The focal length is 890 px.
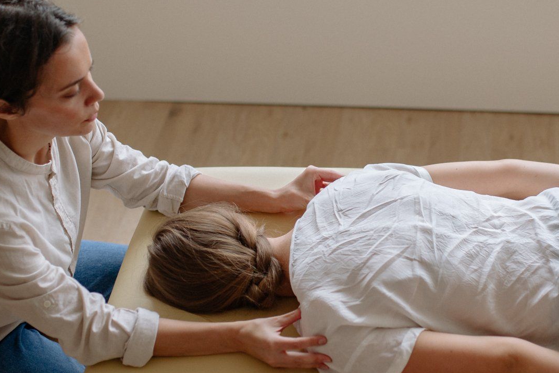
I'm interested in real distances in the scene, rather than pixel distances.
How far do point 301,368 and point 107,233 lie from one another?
1.24 meters

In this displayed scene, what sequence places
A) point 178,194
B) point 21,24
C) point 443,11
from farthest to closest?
point 443,11, point 178,194, point 21,24

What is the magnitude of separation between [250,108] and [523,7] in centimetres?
92

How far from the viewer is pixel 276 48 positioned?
9.28 feet

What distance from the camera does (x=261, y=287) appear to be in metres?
1.49

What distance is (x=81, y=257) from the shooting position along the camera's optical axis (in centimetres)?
183

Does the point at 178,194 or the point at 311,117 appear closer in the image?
the point at 178,194

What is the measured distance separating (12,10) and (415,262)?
704 mm

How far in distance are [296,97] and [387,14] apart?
0.43 metres

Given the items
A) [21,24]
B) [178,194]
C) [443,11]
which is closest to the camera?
[21,24]

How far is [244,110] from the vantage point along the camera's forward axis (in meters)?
2.93

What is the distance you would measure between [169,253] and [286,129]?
1386 millimetres

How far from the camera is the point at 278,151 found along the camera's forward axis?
2.74 metres

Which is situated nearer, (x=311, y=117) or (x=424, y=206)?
(x=424, y=206)

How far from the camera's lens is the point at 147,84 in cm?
299

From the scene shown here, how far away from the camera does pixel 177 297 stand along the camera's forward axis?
59.8 inches

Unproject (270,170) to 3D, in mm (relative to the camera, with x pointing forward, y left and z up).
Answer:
(1808, 17, 32)

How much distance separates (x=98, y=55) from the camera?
2.95m

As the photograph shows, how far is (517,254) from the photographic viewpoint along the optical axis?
139 centimetres

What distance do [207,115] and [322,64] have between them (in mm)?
410

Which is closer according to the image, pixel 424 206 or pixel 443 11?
pixel 424 206

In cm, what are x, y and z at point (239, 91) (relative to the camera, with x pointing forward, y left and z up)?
(295, 13, 31)

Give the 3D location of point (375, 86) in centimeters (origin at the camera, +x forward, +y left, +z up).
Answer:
(285, -31, 32)
